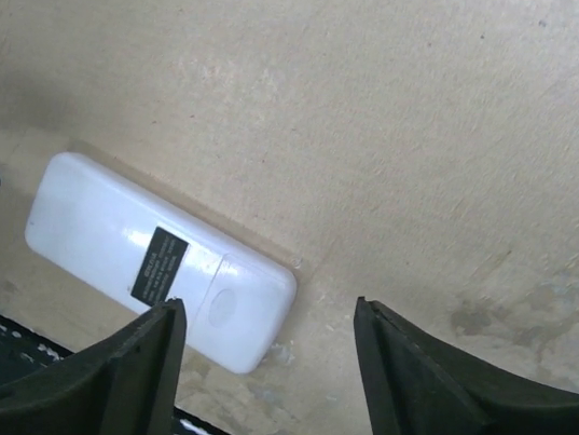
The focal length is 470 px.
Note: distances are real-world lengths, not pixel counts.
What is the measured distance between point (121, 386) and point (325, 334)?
13.3cm

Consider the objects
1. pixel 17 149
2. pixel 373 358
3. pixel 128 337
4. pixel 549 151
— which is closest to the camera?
pixel 128 337

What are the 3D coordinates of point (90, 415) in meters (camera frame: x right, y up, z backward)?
(-0.035, -0.035, -0.081)

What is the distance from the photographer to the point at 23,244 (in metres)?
0.248

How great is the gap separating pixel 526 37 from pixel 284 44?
3.86 inches

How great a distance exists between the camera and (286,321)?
0.724ft

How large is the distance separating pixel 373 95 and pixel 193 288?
11.5 cm

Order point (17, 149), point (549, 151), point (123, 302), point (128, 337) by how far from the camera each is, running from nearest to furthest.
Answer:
point (128, 337)
point (549, 151)
point (123, 302)
point (17, 149)

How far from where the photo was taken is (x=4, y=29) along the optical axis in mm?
235

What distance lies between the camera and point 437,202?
0.200 m

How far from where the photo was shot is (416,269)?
20.5 cm

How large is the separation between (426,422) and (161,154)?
0.173 metres

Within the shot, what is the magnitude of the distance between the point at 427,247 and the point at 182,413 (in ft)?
0.488

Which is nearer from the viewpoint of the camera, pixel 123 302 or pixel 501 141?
pixel 501 141

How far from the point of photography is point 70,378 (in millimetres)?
82

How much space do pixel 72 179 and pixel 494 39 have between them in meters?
0.193

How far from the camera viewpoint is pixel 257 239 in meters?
0.219

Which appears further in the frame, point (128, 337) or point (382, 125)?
point (382, 125)

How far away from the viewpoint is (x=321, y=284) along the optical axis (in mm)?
215

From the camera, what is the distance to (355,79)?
20.2cm

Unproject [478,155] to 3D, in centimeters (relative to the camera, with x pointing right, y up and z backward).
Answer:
(7.8, 2.5, -19.5)

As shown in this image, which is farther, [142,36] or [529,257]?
[142,36]

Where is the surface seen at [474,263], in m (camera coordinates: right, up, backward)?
(0.078, -0.020, -0.200)
